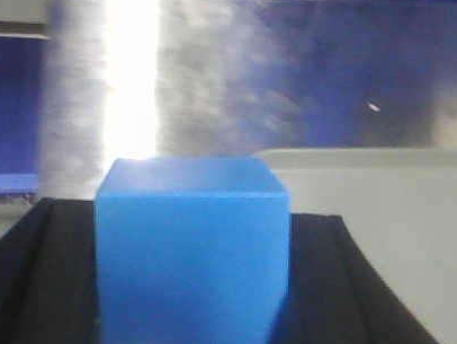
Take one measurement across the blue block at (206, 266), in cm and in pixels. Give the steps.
Physical span ~ 3.3 cm
Edges: (98, 266), (287, 266)
Span in the image = 287 - 98 = 189 px
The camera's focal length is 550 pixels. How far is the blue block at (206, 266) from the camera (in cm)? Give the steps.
Depth = focal length * physical span / span in the image = 550 * 3.3 / 189 = 9.6 cm
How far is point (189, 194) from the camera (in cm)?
9.2
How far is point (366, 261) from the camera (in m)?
0.10
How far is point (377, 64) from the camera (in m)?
0.45
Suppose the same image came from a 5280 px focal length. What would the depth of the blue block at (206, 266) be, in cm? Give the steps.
Depth = focal length * physical span / span in the image = 5280 * 3.3 / 189 = 92.2 cm
